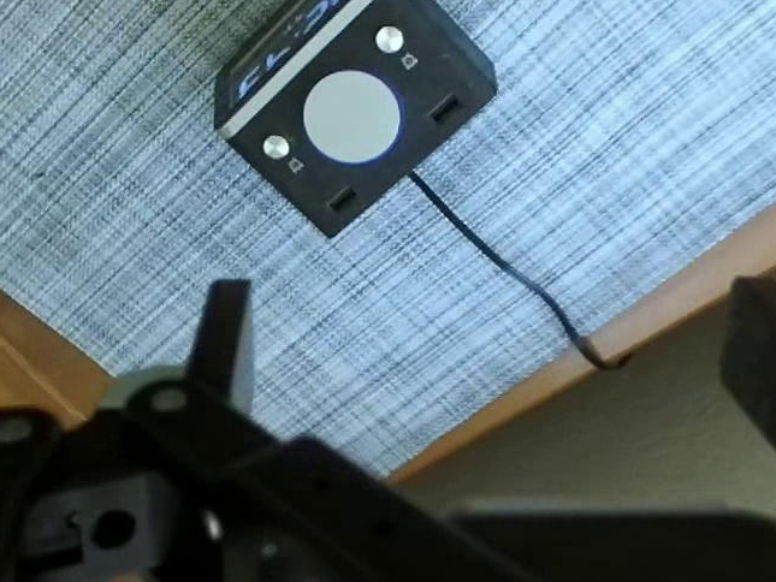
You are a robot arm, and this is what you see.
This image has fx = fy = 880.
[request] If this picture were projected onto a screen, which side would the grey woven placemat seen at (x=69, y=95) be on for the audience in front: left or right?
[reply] Left.
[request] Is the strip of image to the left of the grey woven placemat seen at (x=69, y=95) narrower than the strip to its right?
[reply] Yes.
